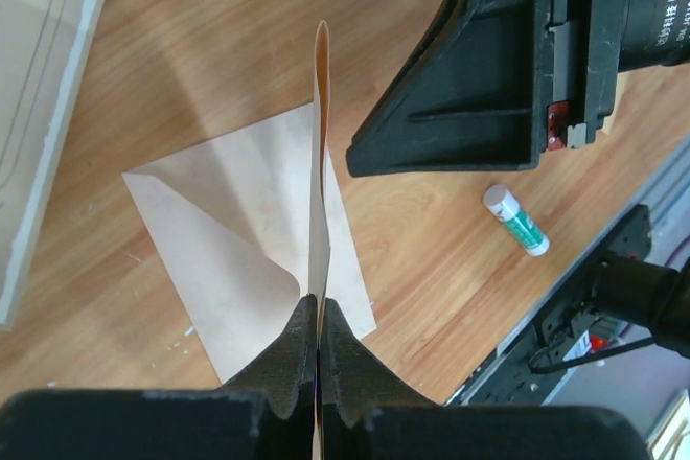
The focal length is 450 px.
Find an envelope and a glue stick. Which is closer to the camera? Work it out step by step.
Envelope: at (238, 199), depth ≈ 24.8 cm
Glue stick: at (501, 203), depth ≈ 34.0 cm
Comparison: 24.8 < 34.0
Answer: envelope
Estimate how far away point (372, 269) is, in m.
0.31
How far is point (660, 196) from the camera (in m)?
0.52
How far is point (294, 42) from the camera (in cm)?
24.4
